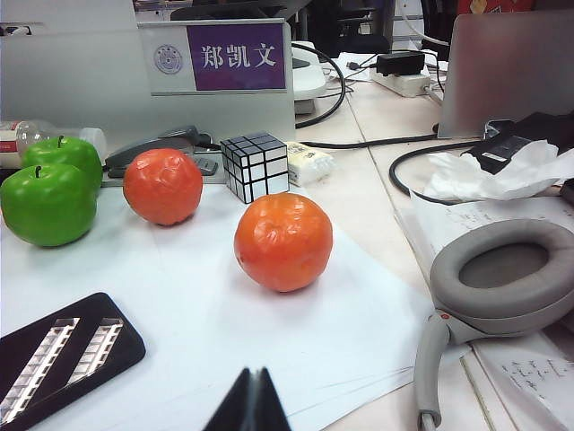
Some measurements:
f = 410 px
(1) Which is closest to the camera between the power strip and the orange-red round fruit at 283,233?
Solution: the orange-red round fruit
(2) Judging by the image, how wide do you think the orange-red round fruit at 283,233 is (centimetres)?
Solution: about 7.2 cm
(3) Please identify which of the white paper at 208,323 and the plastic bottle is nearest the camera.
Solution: the white paper
